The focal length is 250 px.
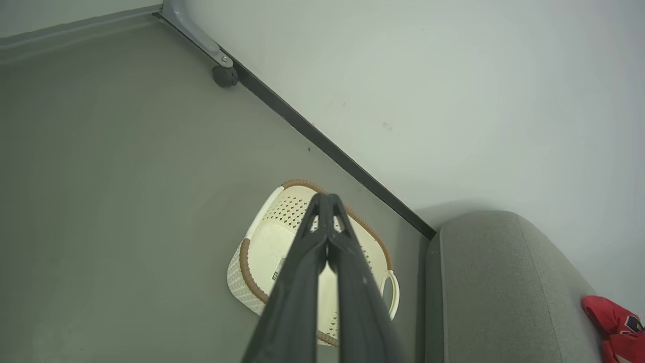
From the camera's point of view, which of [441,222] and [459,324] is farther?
[441,222]

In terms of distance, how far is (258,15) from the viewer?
578mm

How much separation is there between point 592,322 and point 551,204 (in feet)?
1.016

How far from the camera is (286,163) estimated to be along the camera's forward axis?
2.204ft

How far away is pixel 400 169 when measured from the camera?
2.471 feet

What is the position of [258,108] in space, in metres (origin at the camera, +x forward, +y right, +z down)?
(0.706, -0.189, -0.242)

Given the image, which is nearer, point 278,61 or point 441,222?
point 278,61

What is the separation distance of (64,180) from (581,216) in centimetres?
118.4

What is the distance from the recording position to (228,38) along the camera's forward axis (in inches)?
24.90

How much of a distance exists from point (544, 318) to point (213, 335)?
623 mm

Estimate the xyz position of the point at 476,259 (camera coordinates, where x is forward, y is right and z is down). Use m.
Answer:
(0.629, 0.398, 0.176)

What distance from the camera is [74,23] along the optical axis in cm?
42.1

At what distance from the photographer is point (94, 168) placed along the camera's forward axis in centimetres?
40.2

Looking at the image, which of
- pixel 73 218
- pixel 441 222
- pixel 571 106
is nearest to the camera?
pixel 73 218

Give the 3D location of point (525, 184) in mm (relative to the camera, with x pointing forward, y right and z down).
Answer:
(658, 553, -21)

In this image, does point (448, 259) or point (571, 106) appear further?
point (448, 259)

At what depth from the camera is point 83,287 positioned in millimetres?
330

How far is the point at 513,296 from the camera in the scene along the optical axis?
1.679ft

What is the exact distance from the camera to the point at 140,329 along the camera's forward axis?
347 millimetres

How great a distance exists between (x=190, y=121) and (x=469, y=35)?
63.0 centimetres

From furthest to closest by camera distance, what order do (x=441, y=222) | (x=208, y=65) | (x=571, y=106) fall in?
(x=441, y=222)
(x=208, y=65)
(x=571, y=106)

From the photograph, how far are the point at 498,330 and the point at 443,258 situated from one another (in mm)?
237

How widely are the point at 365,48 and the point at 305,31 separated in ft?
0.492
